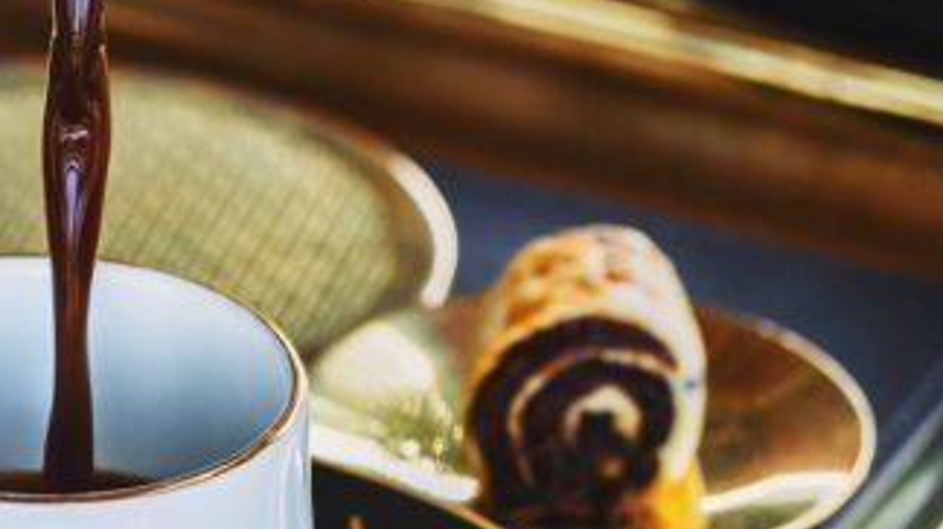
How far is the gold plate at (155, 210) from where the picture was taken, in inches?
Its depth is about 29.6 inches.

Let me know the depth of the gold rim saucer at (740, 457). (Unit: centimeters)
The gold rim saucer at (740, 457) sits about 69.9 centimeters away.

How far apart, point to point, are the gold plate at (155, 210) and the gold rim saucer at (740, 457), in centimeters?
They're about 9.2 centimeters apart.

